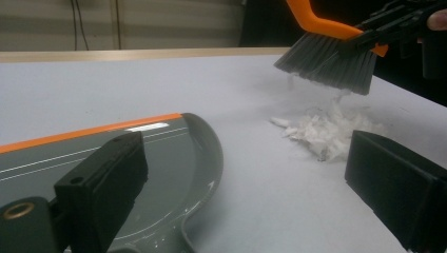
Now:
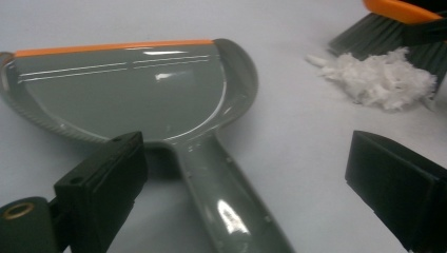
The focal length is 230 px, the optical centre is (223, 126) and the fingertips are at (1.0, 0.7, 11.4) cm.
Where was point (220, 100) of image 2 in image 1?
[190, 179]
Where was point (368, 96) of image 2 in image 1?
[330, 151]
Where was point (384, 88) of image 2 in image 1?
[342, 142]
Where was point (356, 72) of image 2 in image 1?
[316, 131]
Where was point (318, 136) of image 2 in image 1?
[288, 202]
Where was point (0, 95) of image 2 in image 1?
out of view
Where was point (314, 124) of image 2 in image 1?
[283, 190]
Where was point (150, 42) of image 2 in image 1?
[122, 123]
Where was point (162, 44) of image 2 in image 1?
[135, 124]
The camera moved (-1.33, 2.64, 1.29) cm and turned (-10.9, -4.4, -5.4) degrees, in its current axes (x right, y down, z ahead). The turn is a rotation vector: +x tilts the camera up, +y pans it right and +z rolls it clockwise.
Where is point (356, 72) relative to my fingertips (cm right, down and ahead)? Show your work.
In image 1: (316, 131)
Lens distortion: small, but the parallax is too slight for a reliable depth
Estimated depth: about 27.2 cm
Right of the camera: about 15.9 cm
Down from the camera: about -6.5 cm
Offset = (right, down, depth) - fingertips = (15.9, -6.5, 27.2) - (1.0, 0.7, 11.4) = (14.9, -7.2, 15.8) cm
Would closing now pinch that exact spot? no
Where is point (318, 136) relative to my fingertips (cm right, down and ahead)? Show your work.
In image 1: (288, 202)
Lens distortion: small
Without the rotation = (288, 202) rotated by (10.9, 4.4, 5.4) degrees = (299, 163)
Shift in y = 163 - 136 = 27 px
Pixels from centre = 163 - 126 = 37 px
Depth = (focal length * move down - pixels from centre * move ahead) / shift = (230 * 2.64 - 37 * 1.29) / 27 = (607.2 - 47.73) / 27 = 559.47 / 27 = 20.7 cm
Right of the camera = (x - centre x) * depth / focal length = (318 - 223) * 20.7 / 230 = 8.6 cm
Down from the camera = (y - centre y) * depth / focal length = (136 - 126) * 20.7 / 230 = 0.9 cm
Offset = (right, down, depth) - fingertips = (8.6, 0.9, 20.7) - (1.0, 0.7, 11.4) = (7.6, 0.2, 9.3) cm
Would closing now pinch that exact spot? no
